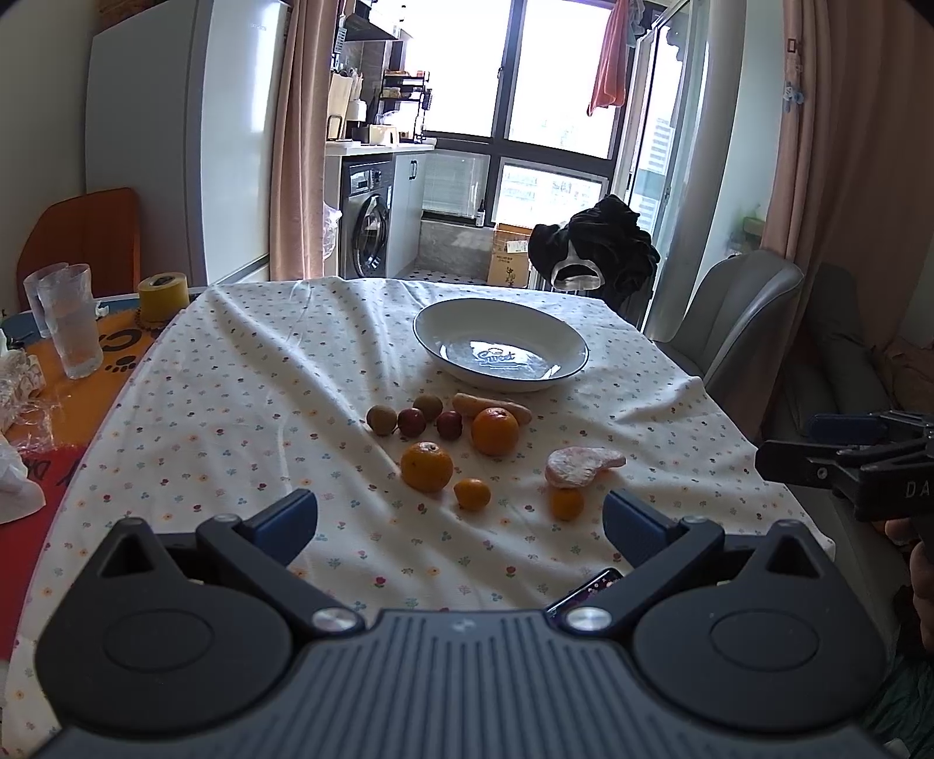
Query: Which side of the photo is the yellow tape roll on, left or right?
A) right B) left
Result: B)
Query: In a photo editor, should I drag the small orange at column 494, row 431 right or left to bring it horizontally closer to the yellow tape roll?
A) left B) right
Result: A)
Query: Taking image rows numbered from the bottom, is the row of the small orange at column 494, row 431 minus the row of the yellow tape roll positive or negative?
A) positive B) negative
Result: B)
